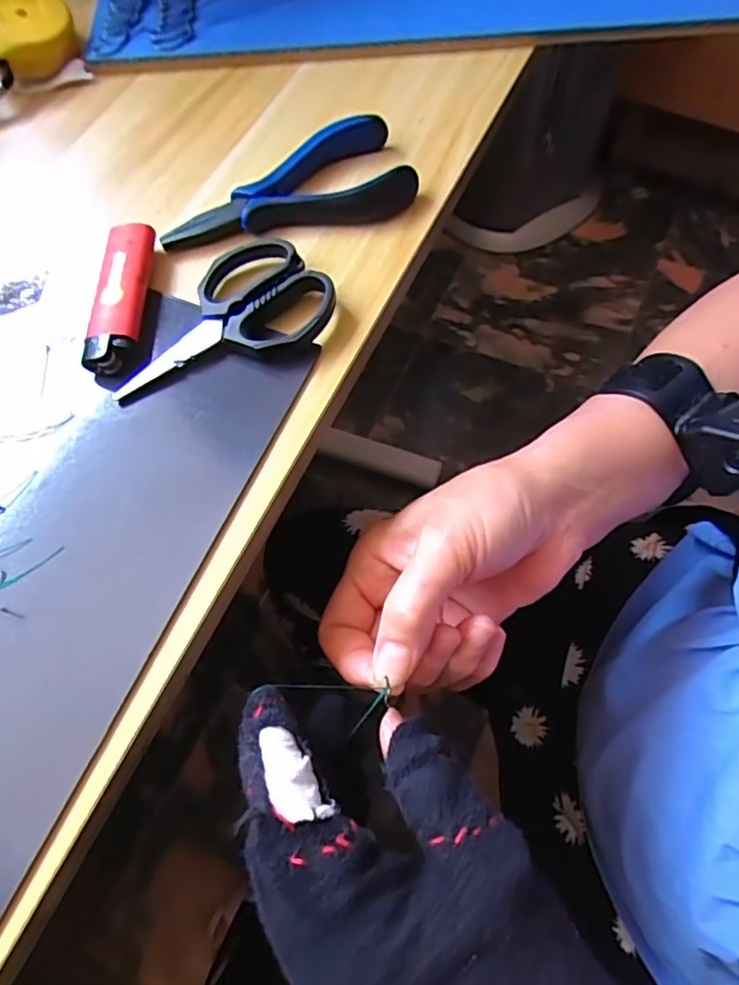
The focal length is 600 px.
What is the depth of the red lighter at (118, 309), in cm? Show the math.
Edges: (137, 223), (102, 377)
Real span parallel to the image plane: about 7.0 cm
Apparent span = sqrt((137 - 102)^2 + (377 - 223)^2) = 158 px
Depth = focal length * real span / apparent span = 600 * 7.0 / 158 = 26.6 cm
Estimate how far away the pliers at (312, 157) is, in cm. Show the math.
Edges: (165, 251), (381, 118)
Real span parallel to the image plane: about 12.3 cm
Apparent span = sqrt((381 - 165)^2 + (251 - 118)^2) = 254 px
Depth = focal length * real span / apparent span = 600 * 12.3 / 254 = 29.1 cm
